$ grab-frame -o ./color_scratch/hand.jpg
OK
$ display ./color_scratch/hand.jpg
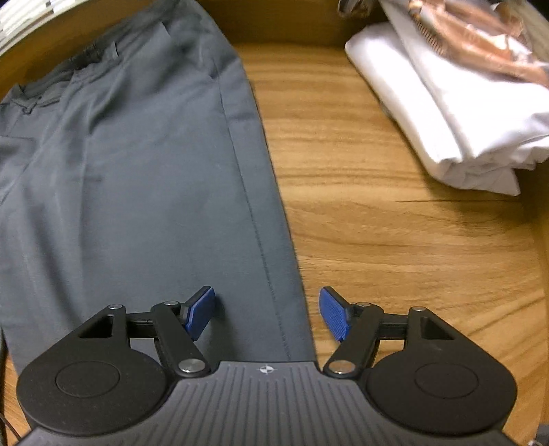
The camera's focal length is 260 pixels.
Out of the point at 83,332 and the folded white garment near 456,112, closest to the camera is the point at 83,332.
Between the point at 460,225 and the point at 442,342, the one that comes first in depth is the point at 442,342.
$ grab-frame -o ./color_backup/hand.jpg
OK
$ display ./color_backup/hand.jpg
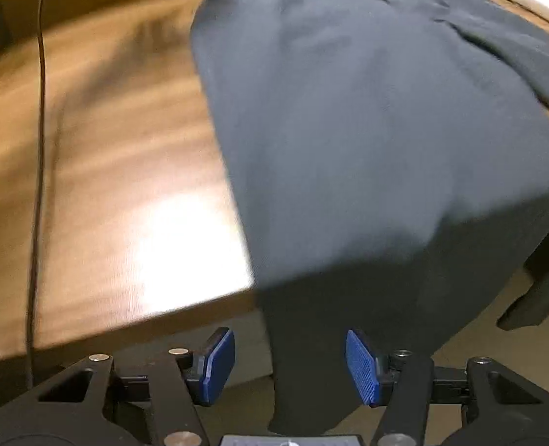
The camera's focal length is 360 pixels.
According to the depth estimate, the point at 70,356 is 150 mm from the camera.
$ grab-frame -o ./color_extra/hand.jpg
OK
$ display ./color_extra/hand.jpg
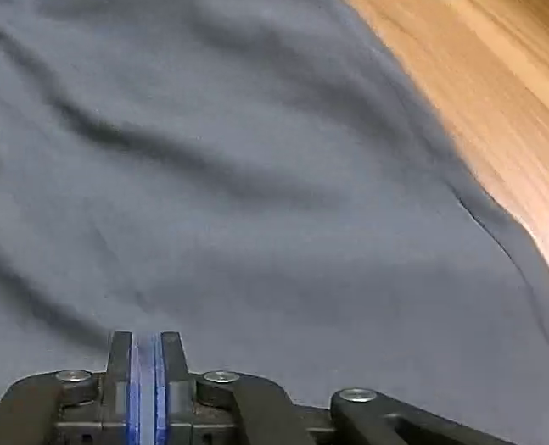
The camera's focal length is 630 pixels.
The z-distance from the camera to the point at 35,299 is 326 mm.
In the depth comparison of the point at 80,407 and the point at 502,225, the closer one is the point at 80,407.
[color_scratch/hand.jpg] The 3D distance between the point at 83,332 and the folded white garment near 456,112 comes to 265 mm.
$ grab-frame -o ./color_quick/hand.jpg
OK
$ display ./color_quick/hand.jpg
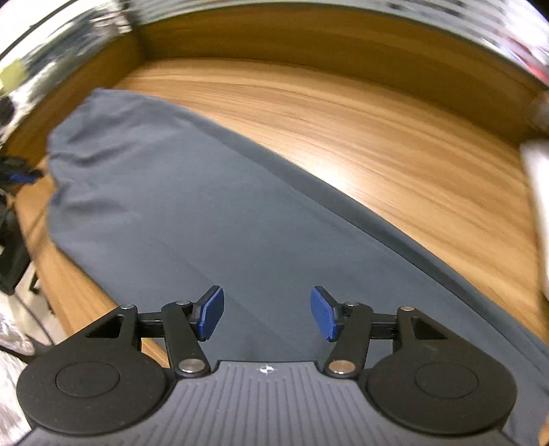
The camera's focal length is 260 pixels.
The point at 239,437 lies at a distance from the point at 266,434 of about 5 mm.
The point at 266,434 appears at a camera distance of 37 mm.
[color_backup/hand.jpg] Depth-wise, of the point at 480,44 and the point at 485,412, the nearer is the point at 485,412.
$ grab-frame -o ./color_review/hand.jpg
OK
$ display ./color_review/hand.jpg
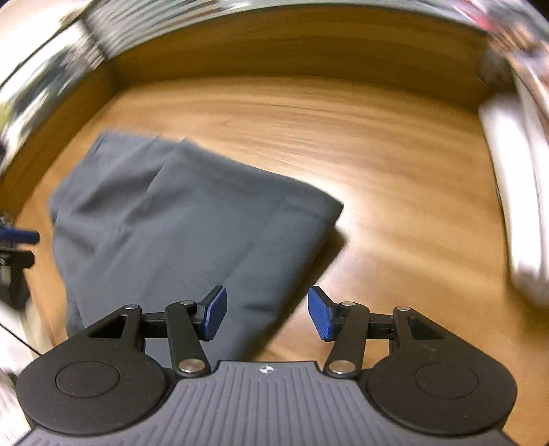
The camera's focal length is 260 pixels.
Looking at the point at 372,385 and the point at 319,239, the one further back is the point at 319,239.
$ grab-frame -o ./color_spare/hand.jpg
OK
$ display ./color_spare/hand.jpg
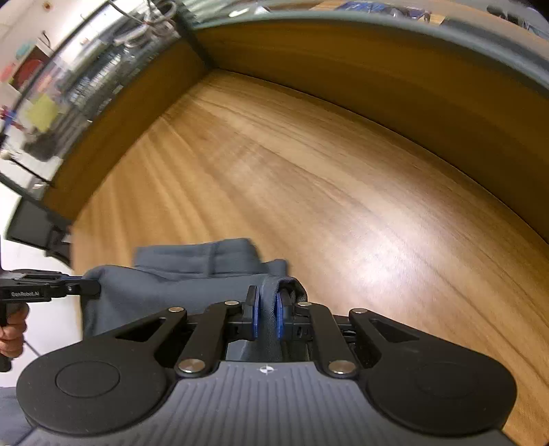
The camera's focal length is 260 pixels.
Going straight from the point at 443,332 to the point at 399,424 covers 173 mm.
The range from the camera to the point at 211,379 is 52 mm.
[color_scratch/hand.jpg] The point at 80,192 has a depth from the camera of 190 mm.
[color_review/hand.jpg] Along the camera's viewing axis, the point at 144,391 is 43 mm out.
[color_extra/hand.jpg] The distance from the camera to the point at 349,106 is 375 mm.
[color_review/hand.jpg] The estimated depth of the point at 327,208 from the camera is 210 mm.
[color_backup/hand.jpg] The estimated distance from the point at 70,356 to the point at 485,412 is 173 mm.
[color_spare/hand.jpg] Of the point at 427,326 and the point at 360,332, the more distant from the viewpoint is the point at 427,326.
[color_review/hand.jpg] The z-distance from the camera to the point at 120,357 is 53 mm.
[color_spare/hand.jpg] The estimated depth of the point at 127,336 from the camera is 69 mm.
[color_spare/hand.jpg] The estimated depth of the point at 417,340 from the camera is 65 mm.
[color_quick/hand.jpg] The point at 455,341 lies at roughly 60 mm from the camera.
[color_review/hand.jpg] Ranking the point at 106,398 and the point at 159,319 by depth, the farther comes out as the point at 159,319.
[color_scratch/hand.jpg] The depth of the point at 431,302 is 174 mm.
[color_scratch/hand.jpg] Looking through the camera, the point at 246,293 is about 170 mm away.
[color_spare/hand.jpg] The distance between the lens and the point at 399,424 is 37 mm.
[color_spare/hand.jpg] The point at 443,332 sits 165 mm from the camera.
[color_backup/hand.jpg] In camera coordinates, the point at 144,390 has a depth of 82 mm.
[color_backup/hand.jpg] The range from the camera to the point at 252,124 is 225 mm.
